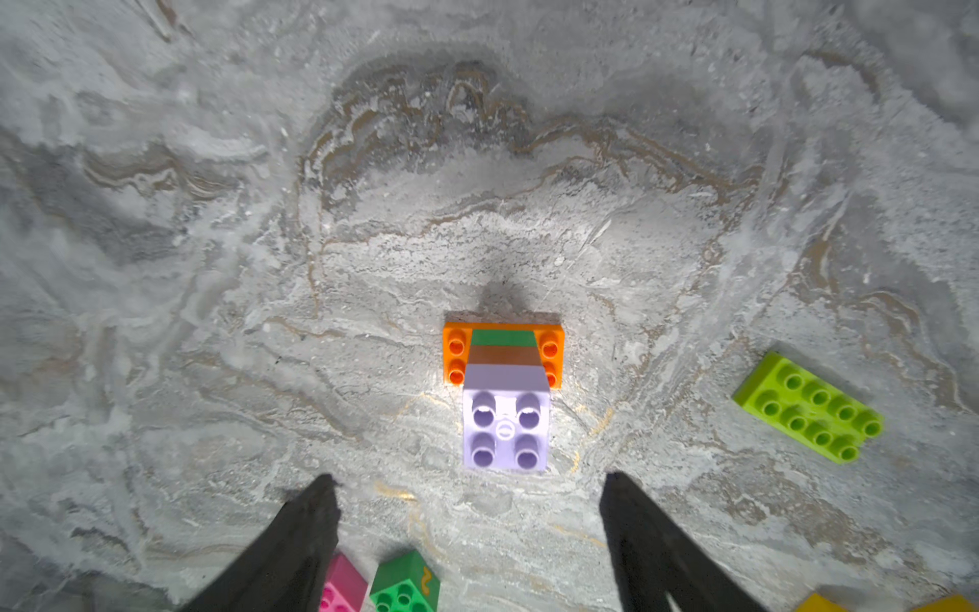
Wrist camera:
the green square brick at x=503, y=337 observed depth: 168mm.
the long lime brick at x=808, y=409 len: 67mm.
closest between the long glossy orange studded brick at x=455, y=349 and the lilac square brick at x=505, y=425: The lilac square brick.
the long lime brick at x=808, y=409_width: 31mm.
